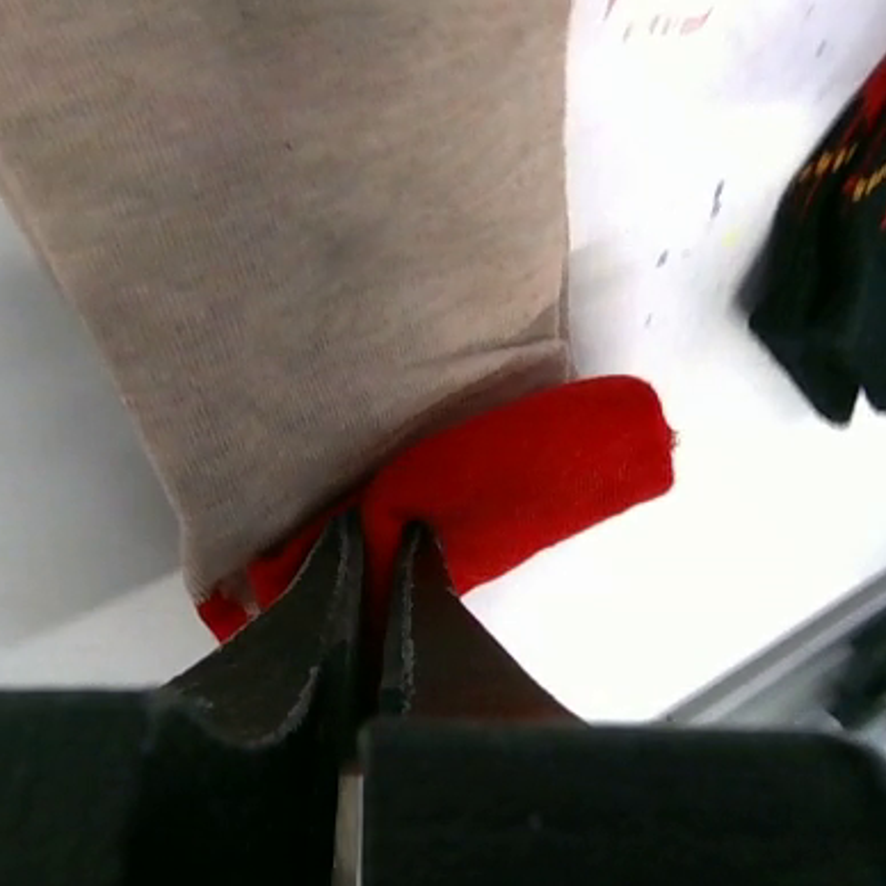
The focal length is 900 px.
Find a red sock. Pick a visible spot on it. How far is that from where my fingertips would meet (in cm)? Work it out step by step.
Where the fingertips would meet: pixel (390, 541), depth ≈ 14.9 cm
Red sock: pixel (512, 480), depth ≈ 14.6 cm
Ahead = object depth − fingertip depth = 14.6 − 14.9 = -0.3 cm
Right of the fingertips ≈ 2.0 cm
Down from the fingertips ≈ -1.0 cm
Total distance = √(ahead² + right² + down²) = √((-0.3)² + 2.0² + (-1.0)²) = 2.3 cm
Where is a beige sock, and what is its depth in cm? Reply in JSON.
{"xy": [259, 108], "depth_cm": 11.5}
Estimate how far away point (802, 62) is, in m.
0.17
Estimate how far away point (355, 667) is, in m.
0.09
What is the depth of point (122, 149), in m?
0.11
